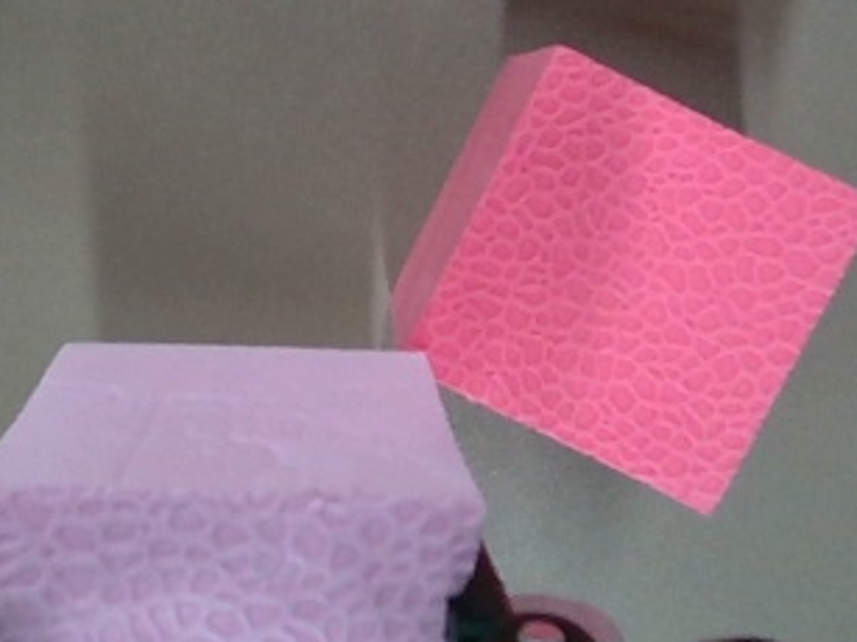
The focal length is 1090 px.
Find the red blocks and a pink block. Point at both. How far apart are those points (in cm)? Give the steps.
Red blocks: at (629, 277), depth ≈ 17.9 cm
Pink block: at (224, 559), depth ≈ 12.5 cm
Difference in the image plane ≈ 6.9 cm
Depth difference = 17.9 - 12.5 = 5.4 cm
Total distance = √(difference in the image plane² + depth difference²) = √(6.9² + 5.4²) = 8.8 cm
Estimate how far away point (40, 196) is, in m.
0.246
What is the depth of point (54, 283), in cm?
24.7
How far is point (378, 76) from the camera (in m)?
0.240
